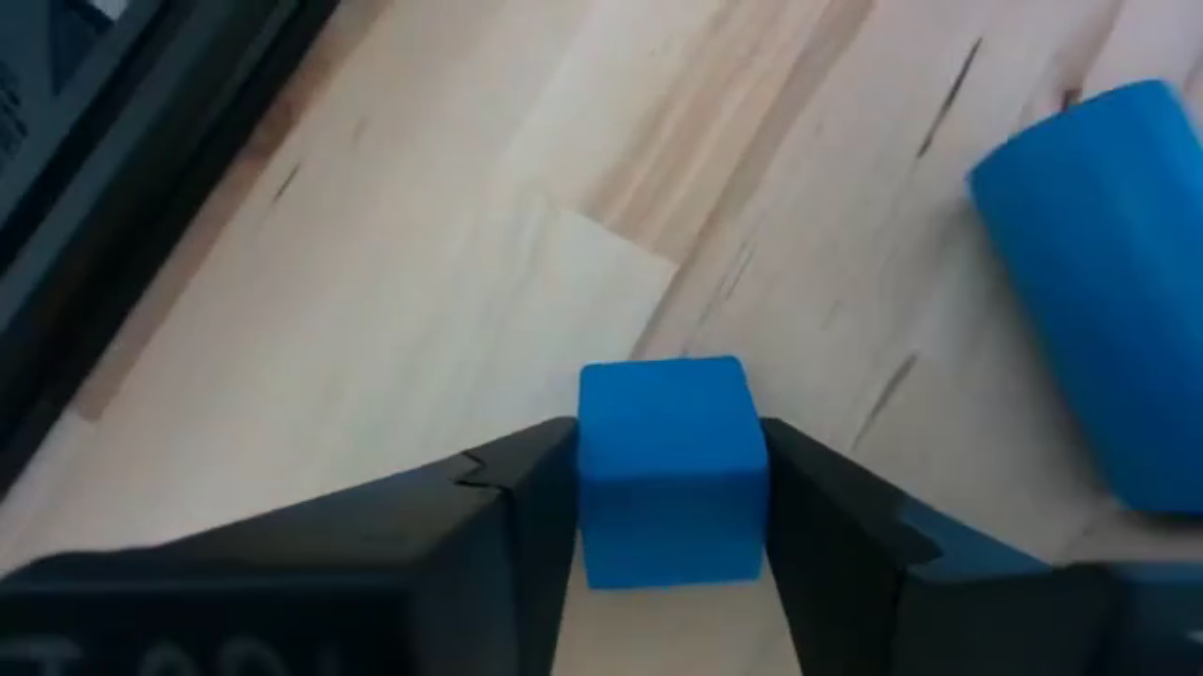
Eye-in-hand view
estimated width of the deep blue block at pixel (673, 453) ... 3 centimetres
